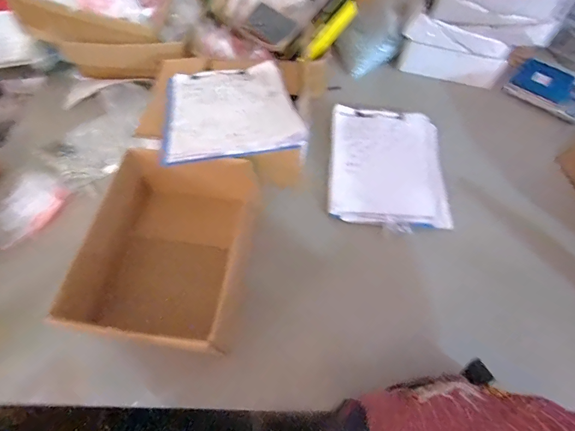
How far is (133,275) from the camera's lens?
0.586 metres

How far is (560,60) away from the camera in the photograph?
0.899 m

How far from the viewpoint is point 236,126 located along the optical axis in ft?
1.756

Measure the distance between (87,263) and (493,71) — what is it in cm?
103.7

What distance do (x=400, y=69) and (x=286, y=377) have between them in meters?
0.866

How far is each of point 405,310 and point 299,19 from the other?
662mm

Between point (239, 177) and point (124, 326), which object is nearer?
point (124, 326)

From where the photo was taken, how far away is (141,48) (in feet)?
2.511

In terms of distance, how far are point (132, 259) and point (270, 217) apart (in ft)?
0.886

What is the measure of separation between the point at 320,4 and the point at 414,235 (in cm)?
52.6

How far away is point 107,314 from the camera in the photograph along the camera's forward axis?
53.7 cm

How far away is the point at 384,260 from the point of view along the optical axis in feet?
2.088

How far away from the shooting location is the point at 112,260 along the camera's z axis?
0.567 meters

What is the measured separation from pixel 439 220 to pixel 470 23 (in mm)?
472

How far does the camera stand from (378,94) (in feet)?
3.100

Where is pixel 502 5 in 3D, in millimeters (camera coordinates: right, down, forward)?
(448, -438, 668)

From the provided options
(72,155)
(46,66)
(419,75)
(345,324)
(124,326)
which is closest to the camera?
(124,326)

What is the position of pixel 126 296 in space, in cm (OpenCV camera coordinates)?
(-28.5, 14.3, 56.7)

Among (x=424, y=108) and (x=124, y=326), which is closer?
(x=124, y=326)

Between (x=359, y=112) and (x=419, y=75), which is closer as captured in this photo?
(x=359, y=112)

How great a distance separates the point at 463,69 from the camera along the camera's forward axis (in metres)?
0.861

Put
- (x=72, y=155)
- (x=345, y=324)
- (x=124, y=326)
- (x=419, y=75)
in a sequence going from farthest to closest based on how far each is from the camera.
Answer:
1. (x=419, y=75)
2. (x=72, y=155)
3. (x=345, y=324)
4. (x=124, y=326)

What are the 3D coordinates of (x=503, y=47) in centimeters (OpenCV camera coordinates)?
(52.2, -40.6, 77.7)
